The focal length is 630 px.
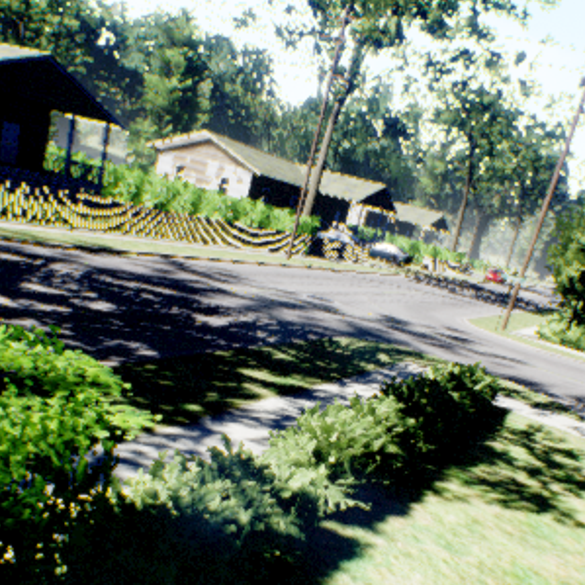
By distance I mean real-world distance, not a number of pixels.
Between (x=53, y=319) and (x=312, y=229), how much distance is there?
2918 cm

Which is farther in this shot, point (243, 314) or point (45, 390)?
point (243, 314)

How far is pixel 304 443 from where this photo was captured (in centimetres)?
632

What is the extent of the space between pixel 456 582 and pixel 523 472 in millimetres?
4146

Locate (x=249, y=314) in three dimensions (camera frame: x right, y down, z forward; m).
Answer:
(-1.10, 0.64, 16.46)

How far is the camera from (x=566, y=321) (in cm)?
2776

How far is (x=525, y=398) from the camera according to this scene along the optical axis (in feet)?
46.2

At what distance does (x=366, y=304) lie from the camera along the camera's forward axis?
80.2 feet

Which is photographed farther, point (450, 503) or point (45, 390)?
point (450, 503)

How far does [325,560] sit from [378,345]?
428 inches

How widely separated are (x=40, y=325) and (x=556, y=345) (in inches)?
869

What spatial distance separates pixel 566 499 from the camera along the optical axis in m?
8.42

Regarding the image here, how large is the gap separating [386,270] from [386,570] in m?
40.3

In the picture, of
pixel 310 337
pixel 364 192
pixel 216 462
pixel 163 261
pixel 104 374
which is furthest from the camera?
pixel 364 192

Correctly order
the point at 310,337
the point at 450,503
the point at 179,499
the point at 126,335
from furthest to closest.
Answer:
the point at 310,337, the point at 126,335, the point at 450,503, the point at 179,499

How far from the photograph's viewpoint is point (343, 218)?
71971 mm

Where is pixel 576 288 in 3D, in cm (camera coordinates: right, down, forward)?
(1161, -6, 2564)

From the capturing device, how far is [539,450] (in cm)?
1050

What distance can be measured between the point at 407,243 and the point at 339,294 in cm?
4987

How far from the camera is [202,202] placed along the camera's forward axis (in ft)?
142

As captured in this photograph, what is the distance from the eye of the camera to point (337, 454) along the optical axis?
626 cm

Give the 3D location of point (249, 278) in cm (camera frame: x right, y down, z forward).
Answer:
(-153, -37, 2325)

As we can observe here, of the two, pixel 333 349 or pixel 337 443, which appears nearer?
pixel 337 443
